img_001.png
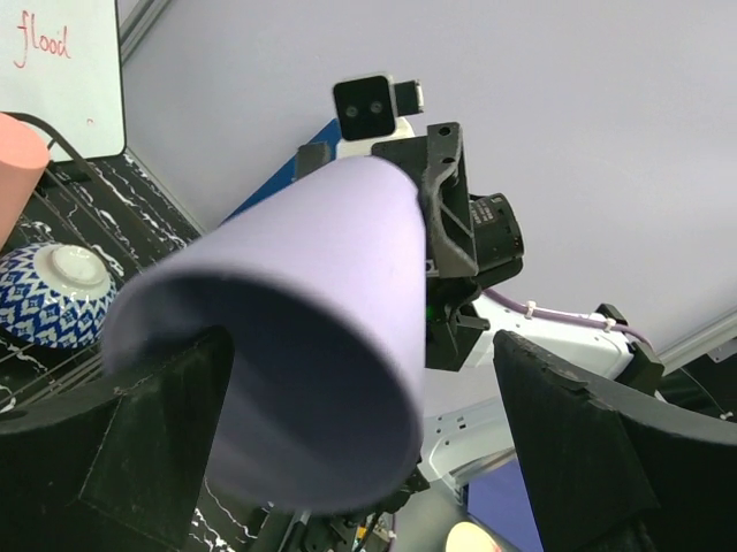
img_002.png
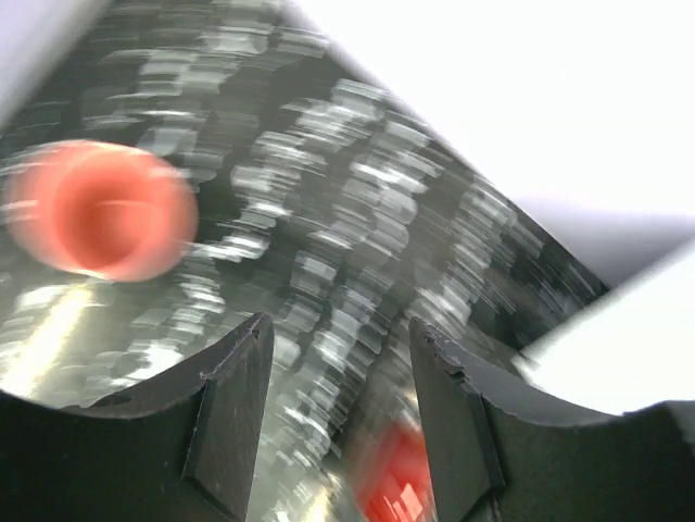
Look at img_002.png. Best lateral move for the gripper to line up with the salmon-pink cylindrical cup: left.
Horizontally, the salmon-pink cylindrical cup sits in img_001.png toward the left.
